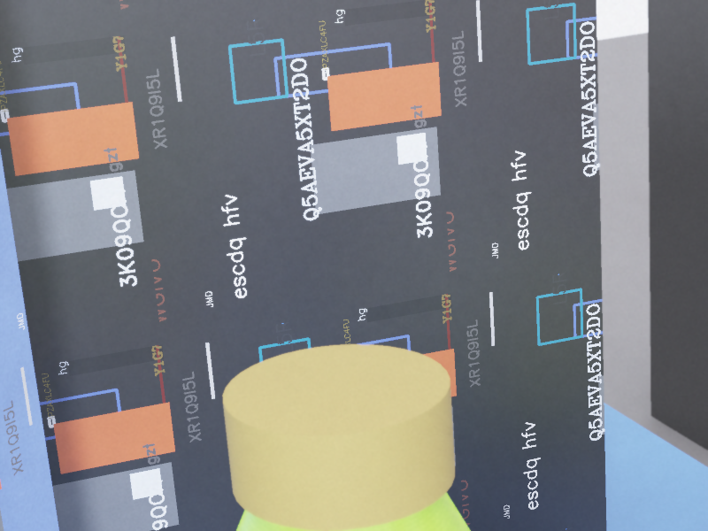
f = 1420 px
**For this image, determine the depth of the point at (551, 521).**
42.0 cm.

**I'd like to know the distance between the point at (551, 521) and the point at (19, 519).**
16.2 cm.

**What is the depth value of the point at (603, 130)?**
398.6 cm.

